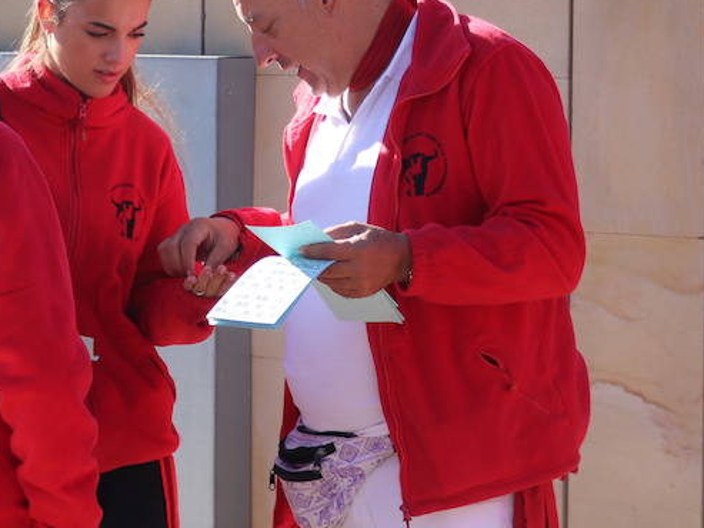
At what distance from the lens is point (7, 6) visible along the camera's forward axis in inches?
177

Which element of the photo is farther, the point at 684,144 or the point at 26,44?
the point at 684,144

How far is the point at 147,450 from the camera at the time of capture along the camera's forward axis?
9.97 ft

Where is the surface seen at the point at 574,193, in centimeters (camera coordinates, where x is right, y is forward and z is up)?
(33, 289, 11)

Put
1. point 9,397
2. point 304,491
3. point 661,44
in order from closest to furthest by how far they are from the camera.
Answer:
point 9,397 < point 304,491 < point 661,44

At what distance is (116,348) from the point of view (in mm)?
3053

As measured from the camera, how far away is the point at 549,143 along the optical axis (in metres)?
2.89

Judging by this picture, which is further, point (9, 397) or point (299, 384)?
point (299, 384)

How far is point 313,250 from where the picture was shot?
109 inches

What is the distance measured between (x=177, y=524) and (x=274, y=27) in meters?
0.85

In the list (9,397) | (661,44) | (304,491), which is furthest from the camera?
(661,44)

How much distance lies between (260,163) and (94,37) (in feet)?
4.53

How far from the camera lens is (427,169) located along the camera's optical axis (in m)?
2.93

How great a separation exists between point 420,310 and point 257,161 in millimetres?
1422

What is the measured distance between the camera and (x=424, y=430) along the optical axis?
2.89 metres

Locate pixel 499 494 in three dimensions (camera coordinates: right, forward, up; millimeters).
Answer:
(219, 2910, -345)

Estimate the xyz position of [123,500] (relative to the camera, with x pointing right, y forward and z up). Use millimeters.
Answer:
(-362, 3034, -374)

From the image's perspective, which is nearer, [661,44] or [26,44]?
[26,44]

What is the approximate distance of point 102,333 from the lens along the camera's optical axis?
9.98ft

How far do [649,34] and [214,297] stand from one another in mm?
1282

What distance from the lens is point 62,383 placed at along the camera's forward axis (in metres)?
2.56

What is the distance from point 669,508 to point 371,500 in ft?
3.82

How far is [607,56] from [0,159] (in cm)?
171
